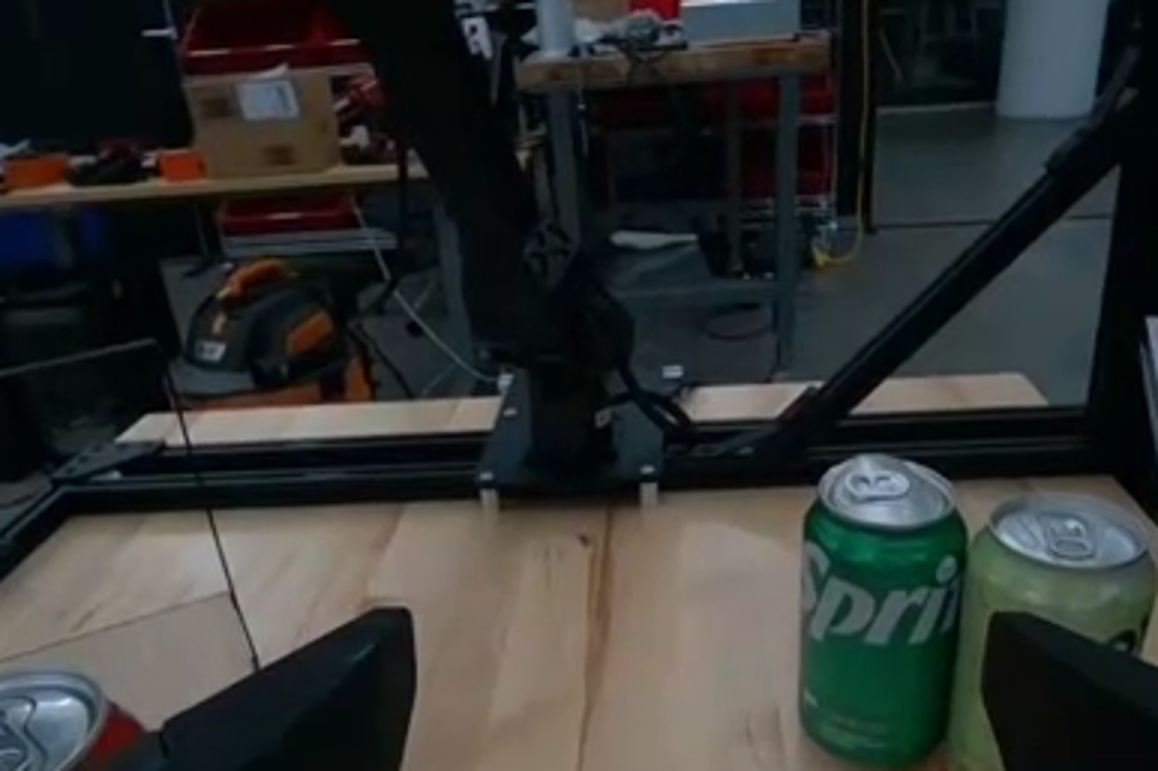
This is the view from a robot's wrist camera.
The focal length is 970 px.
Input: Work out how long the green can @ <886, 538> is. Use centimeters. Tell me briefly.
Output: Around 13.1 cm long.
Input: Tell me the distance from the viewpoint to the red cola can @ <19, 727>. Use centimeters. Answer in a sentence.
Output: I'd say 22.2 cm.
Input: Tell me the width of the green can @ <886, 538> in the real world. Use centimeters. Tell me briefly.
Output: About 6.1 cm across.
